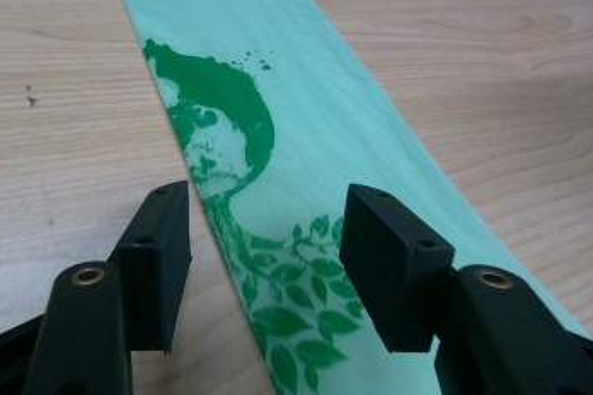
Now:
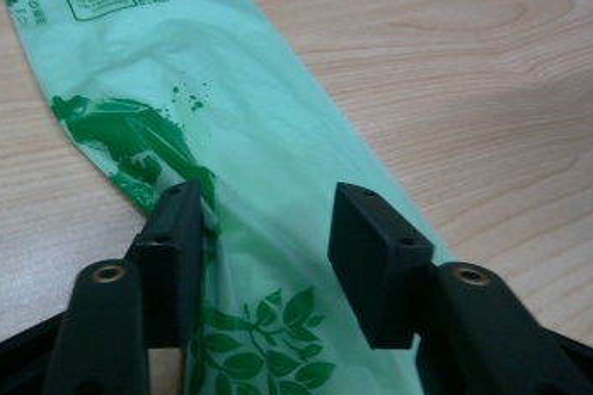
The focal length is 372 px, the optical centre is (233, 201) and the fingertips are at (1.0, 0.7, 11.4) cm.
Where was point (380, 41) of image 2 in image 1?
[413, 32]
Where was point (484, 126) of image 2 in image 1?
[498, 104]
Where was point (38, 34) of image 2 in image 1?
out of view
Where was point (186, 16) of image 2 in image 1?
out of view
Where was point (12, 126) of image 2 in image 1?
[129, 59]
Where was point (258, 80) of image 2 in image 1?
[314, 52]
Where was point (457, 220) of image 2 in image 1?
[478, 166]
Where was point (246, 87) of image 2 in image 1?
[305, 57]
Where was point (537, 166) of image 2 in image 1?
[540, 136]
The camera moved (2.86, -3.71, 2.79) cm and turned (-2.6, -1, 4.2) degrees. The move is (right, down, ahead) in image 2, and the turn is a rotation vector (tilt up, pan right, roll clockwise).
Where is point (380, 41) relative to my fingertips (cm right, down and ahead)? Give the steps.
In image 1: (413, 32)
Lens distortion: small
Corrected for the turn = (413, 32) rotated by (2.6, 1, -4.2) degrees = (411, -4)
Shift in y = -4 - 41 = -45 px
Pixels from centre = -4 - 201 = -205 px
Depth = (focal length * move down - pixels from centre * move ahead) / shift = (372 * (-3.71) - (-205) * 2.79) / (-45) = (-1380.12 - (-571.95)) / (-45) = -808.17 / (-45) = 18.0 cm
Right of the camera = (x - centre x) * depth / focal length = (380 - 233) * 18.0 / 372 = 7.1 cm
Down from the camera = (y - centre y) * depth / focal length = (41 - 201) * 18.0 / 372 = -7.7 cm
Offset = (right, down, depth) - fingertips = (7.1, -7.7, 18.0) - (1.0, 0.7, 11.4) = (6.1, -8.4, 6.6) cm
Would closing now pinch that exact spot? no
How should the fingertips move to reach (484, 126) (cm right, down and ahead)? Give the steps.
In image 1: (498, 104)
Lens distortion: small
Corrected for the turn = (498, 104) rotated by (2.6, 1, -4.2) degrees = (503, 64)
Shift in y = 64 - 126 = -62 px
Pixels from centre = 64 - 201 = -137 px
Depth = (focal length * move down - pixels from centre * move ahead) / shift = (372 * (-3.71) - (-137) * 2.79) / (-62) = (-1380.12 - (-382.23)) / (-62) = -997.89 / (-62) = 16.1 cm
Right of the camera = (x - centre x) * depth / focal length = (484 - 233) * 16.1 / 372 = 10.9 cm
Down from the camera = (y - centre y) * depth / focal length = (126 - 201) * 16.1 / 372 = -3.2 cm
Offset = (right, down, depth) - fingertips = (10.9, -3.2, 16.1) - (1.0, 0.7, 11.4) = (9.9, -3.9, 4.7) cm
Would closing now pinch that exact spot? no
